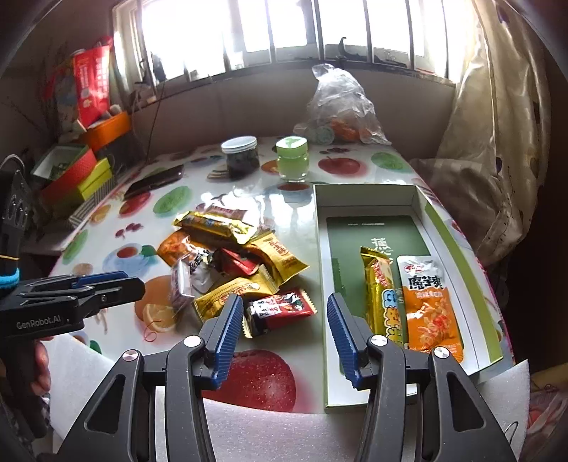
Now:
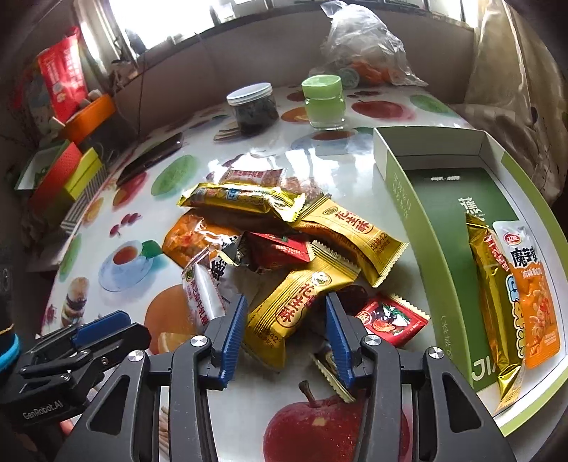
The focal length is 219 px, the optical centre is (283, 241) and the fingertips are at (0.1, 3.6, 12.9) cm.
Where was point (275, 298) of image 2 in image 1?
[222, 289]
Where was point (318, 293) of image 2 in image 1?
[246, 292]
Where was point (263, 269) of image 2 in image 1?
[225, 273]
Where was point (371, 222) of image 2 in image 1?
[288, 249]
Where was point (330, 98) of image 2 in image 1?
[295, 157]
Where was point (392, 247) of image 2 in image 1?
[298, 266]
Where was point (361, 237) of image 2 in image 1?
[277, 257]
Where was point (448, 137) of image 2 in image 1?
[381, 192]
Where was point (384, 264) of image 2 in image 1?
[289, 276]
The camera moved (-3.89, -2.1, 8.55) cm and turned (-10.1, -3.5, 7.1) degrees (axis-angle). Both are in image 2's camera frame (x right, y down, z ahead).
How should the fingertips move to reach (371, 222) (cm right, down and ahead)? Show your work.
Same point in image 1: (288, 249)
Lens distortion: too large to triangulate
Depth ≈ 15.6 cm
Right of the camera ≈ 6.7 cm
Down from the camera ≈ -1.5 cm
From the fingertips = (right, down, depth) - fingertips = (6.7, -1.5, 15.6) - (0.1, 3.6, 12.9) = (6.6, -5.1, 2.7) cm
Is that point where the fingertips would close? no
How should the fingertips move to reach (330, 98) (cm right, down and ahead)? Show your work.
Same point in image 1: (295, 157)
Lens distortion: too large to triangulate
Depth ≈ 22.2 cm
Right of the camera ≈ 5.8 cm
Down from the camera ≈ -17.6 cm
From the fingertips = (right, down, depth) - fingertips = (5.8, -17.6, 22.2) - (0.1, 3.6, 12.9) = (5.7, -21.2, 9.3) cm
Is that point where the fingertips would close? no
